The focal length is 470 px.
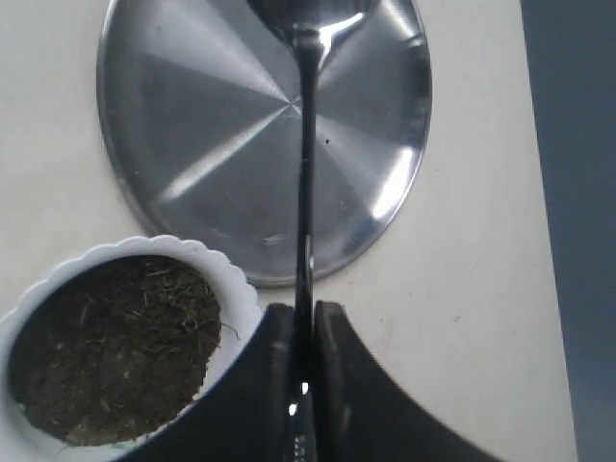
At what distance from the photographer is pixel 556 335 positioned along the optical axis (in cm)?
62.0

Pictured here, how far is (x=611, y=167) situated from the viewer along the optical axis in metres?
0.494

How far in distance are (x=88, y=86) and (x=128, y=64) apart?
0.083ft

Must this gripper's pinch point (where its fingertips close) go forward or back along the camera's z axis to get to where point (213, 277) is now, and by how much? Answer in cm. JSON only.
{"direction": "forward", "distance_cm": 12.1}

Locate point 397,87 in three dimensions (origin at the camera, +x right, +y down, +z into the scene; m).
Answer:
(0.073, -0.101, 0.387)

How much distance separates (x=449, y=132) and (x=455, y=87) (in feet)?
0.135

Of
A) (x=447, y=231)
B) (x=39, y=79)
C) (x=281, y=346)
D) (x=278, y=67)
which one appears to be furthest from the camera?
(x=447, y=231)

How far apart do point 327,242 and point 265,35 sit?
15.7cm

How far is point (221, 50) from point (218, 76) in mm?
16

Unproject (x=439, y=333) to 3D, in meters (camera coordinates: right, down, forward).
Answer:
(0.132, 0.122, 0.475)

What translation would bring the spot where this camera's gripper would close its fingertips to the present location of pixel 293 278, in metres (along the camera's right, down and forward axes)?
(-0.010, 0.018, 0.232)

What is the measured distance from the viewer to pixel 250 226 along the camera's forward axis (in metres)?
0.332

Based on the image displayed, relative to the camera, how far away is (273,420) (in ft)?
0.225

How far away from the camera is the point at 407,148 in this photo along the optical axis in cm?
40.1

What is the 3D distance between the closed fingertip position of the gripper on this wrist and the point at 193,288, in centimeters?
14.1

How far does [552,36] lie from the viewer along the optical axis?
1.560 feet

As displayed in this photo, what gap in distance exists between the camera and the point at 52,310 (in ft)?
0.732

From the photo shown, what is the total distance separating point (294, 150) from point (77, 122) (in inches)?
5.61

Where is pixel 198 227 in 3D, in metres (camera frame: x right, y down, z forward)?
(-0.070, 0.011, 0.309)

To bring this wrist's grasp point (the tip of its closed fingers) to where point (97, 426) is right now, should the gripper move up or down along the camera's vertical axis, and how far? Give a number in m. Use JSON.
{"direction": "down", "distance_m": 0.075}

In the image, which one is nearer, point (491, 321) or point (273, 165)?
point (273, 165)

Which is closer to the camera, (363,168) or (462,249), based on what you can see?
(363,168)

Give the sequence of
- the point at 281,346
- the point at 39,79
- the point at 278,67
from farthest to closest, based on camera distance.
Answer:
the point at 278,67 → the point at 39,79 → the point at 281,346

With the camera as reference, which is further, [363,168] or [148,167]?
[363,168]

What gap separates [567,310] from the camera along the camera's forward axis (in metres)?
0.612

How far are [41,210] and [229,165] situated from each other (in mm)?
113

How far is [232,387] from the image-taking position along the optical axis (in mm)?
78
